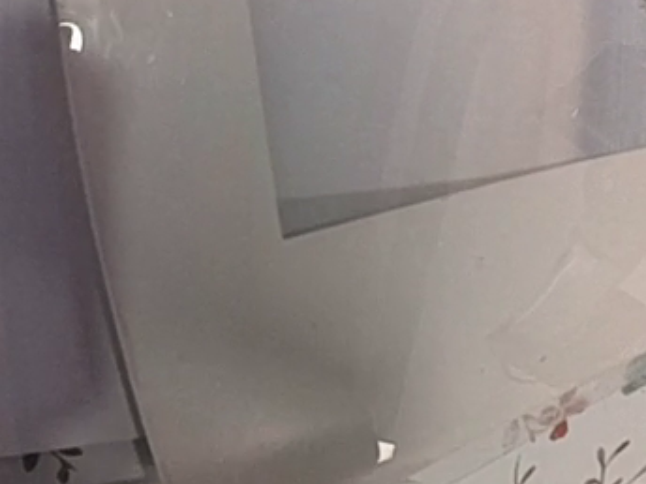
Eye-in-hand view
Q: What depth does the camera see the spot at [432, 387] at (mm)? A rough figure will do. Leave out the unit.
A: 116
Q: camera to the spot at [235, 209] distance pls
(in mm) A rough figure will do. Leave out the unit.
A: 92
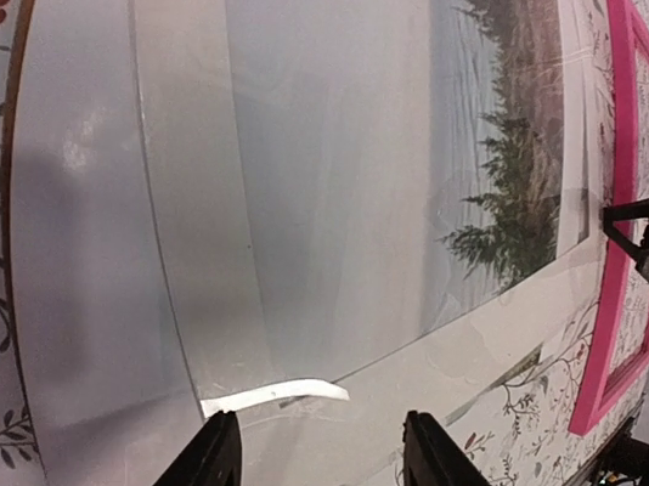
Q: What depth does the camera see the spot at [503, 342] at (mm)? A rough figure will do. Leave out the unit.
A: 201
Q: camera to the spot at [546, 86] distance pls
(in mm) A rough figure will do. Leave out the unit.
A: 202
